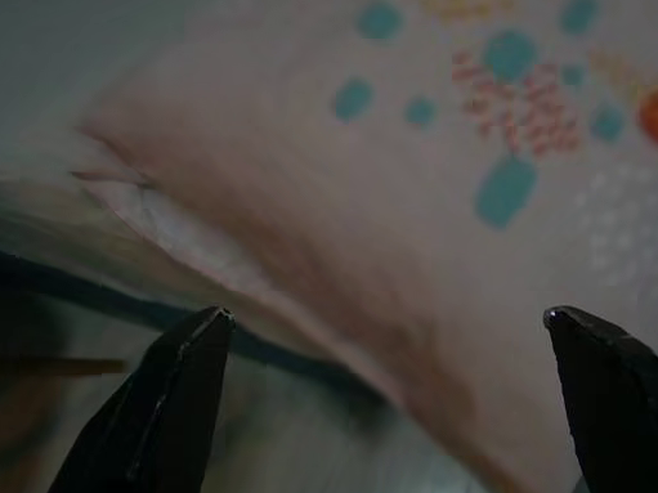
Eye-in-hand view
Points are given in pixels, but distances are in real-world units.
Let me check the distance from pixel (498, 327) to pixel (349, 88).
Roughly 151 mm.
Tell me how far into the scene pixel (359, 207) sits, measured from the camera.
Roughly 278 mm from the viewpoint.
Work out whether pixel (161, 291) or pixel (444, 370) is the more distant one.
I think pixel (161, 291).
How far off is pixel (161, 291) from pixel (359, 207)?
Best guess: 369 mm.
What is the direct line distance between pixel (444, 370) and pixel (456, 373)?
It comes to 7 mm.
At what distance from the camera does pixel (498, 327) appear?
256 mm.
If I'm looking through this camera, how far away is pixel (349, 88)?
It's 292 mm away.
